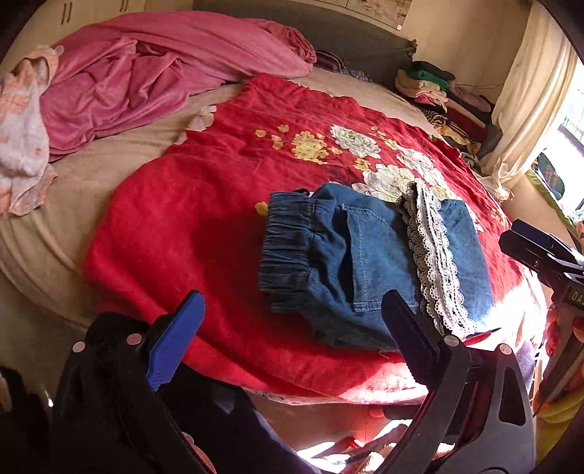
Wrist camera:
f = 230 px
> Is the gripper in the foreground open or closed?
It is open.
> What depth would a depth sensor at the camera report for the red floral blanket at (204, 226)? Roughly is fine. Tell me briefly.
Around 204 millimetres.
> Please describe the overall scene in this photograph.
A blue denim garment lies on a red blanket with a floral pattern, which is spread over a bed, and a darker piece of fabric with pale, scalloped trim lies beside it. Black gripper parts with purple pads are visible in the foreground. A pink cloth lies toward the back of the bed, and a stack of folded fabrics stands near a pale curtain.
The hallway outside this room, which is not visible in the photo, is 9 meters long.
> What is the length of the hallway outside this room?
9 meters
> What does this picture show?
The picture shows black gripper parts with purple pads in front of a blue denim garment lying on a red floral blanket on a bed.
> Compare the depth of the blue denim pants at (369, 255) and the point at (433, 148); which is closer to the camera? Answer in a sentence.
The blue denim pants at (369, 255) sit closer.
